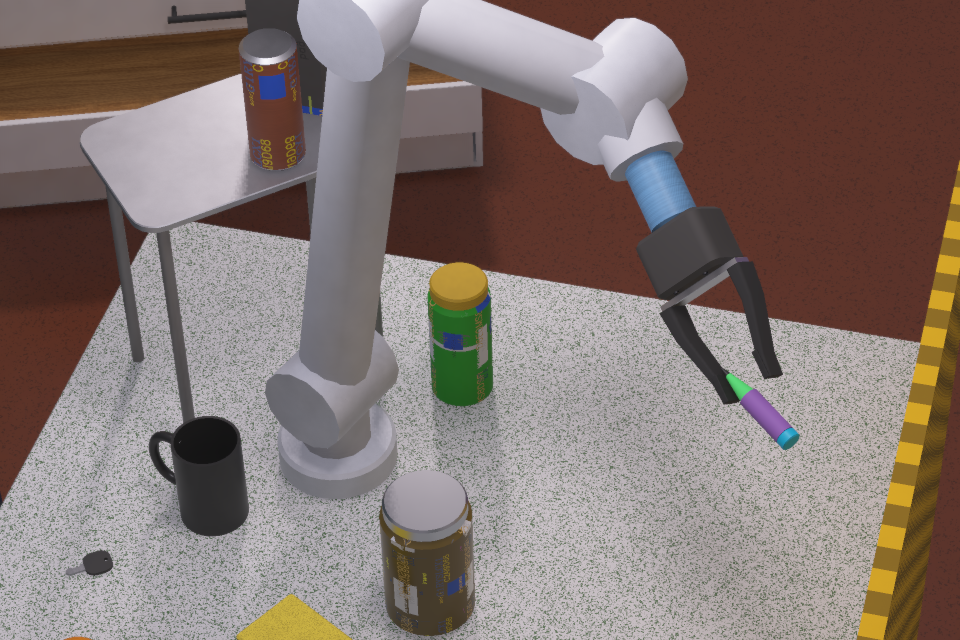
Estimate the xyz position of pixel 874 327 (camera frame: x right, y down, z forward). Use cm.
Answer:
(59.2, 1.1, 396.6)

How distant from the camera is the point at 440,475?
95.20 inches

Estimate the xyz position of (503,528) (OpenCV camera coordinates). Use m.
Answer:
(0.023, 0.202, 2.566)

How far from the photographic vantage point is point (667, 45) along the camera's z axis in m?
2.270

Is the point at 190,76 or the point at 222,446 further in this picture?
the point at 190,76

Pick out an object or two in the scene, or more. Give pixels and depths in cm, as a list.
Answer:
- jar (427, 553): 238.3 cm
- mug (206, 474): 250.6 cm

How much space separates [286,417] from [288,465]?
60 millimetres

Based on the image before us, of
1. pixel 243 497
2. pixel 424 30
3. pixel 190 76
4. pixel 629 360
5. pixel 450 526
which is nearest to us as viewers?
pixel 424 30

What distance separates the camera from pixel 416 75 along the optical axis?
4.072 m

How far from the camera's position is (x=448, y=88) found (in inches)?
153.87

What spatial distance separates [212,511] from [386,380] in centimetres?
21.0

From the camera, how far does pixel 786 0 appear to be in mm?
4561

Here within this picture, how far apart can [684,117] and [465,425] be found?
176.0 centimetres

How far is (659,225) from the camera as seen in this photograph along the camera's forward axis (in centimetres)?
223.4

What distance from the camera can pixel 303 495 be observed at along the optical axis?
260.3 centimetres

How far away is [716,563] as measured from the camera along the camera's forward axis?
252.7cm

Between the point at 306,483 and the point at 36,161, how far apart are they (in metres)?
1.469

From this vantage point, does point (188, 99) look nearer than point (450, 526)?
No
